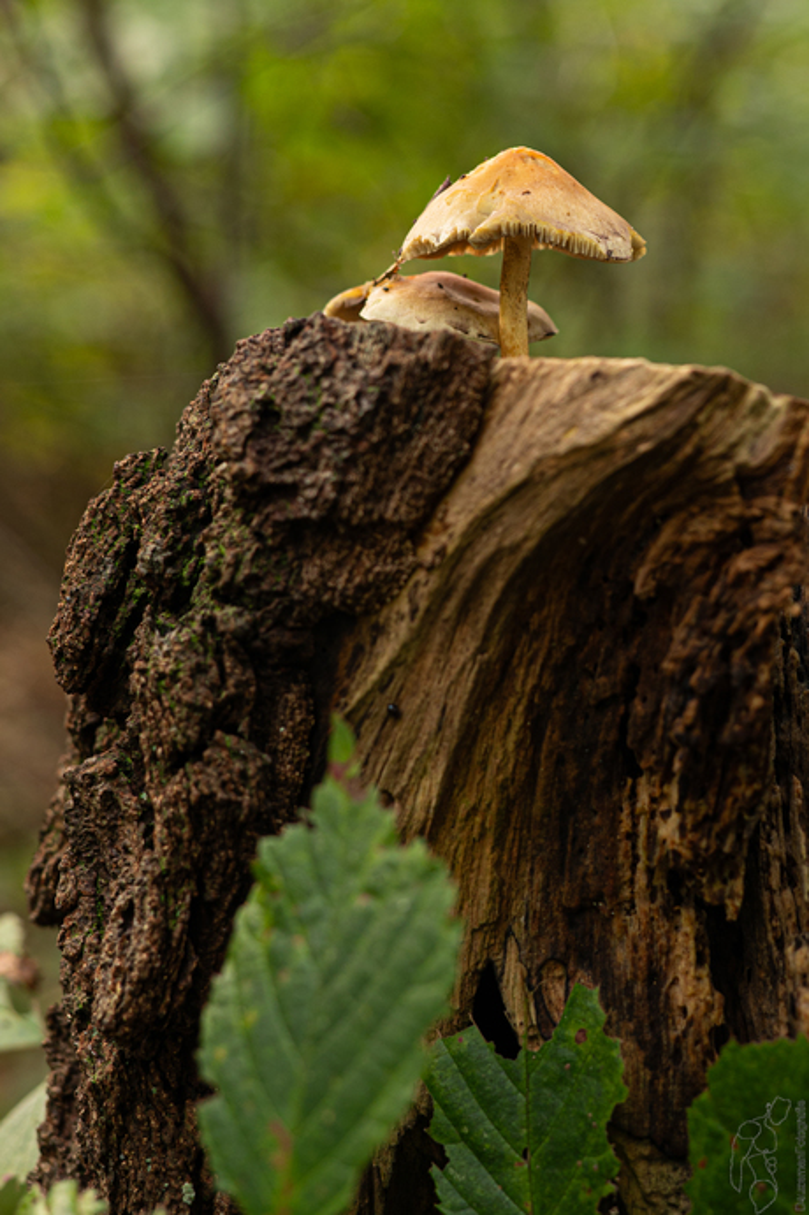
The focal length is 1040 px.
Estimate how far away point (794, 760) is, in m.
0.174
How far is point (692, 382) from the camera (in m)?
0.145
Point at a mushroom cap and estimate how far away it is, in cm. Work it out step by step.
Pixel: (521, 213)
Edge pixels: (422, 211), (642, 238)
Apparent span = √((642 − 422)² + (238 − 211)²) = 222 px
Physical span ≈ 4.0 cm
Depth = focal length × physical span ÷ apparent span = 1040 × 4.0 ÷ 222 = 18.7 cm
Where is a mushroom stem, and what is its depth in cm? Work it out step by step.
Pixel: (514, 296)
Edge pixels: (512, 354), (517, 236)
Apparent span = √((517 − 512)² + (354 − 236)²) = 118 px
Physical span ≈ 2.3 cm
Depth = focal length × physical span ÷ apparent span = 1040 × 2.3 ÷ 118 = 20.3 cm
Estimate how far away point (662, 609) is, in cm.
16.0
